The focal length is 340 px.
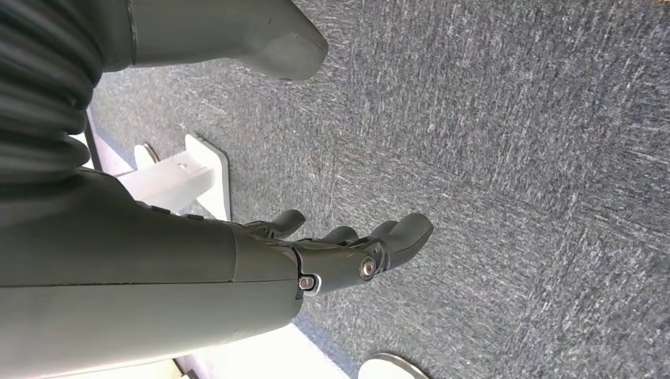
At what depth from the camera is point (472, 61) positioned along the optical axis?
0.589 metres

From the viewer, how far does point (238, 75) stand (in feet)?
3.609

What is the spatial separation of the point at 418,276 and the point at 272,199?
58.0 cm

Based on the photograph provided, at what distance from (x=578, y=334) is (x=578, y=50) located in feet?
1.597

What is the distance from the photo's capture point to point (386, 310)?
37.18 inches

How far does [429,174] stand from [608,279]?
1.154 feet

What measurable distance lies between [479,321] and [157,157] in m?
1.810

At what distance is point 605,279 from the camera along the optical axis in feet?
1.815

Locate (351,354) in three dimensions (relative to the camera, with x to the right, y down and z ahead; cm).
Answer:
(5.7, 53.4, 112.3)

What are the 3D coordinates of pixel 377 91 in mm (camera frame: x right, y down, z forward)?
(95, -225, 748)

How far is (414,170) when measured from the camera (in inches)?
29.34

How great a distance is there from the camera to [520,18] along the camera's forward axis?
1.700ft

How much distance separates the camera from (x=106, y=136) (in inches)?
101.59

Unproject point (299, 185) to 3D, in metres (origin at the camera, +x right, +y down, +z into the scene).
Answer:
(-0.106, -0.025, 1.057)

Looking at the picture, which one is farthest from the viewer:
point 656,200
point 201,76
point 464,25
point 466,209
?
point 201,76

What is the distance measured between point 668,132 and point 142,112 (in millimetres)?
2073

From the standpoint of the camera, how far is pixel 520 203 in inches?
24.00

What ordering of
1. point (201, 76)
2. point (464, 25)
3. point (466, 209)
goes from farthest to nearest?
point (201, 76) > point (466, 209) > point (464, 25)

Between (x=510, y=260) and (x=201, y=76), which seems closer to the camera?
(x=510, y=260)

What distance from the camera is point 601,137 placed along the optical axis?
1.630ft

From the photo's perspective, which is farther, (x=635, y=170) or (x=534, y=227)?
(x=534, y=227)

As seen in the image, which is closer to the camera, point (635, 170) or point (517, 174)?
point (635, 170)

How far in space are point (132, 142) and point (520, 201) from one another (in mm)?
2259
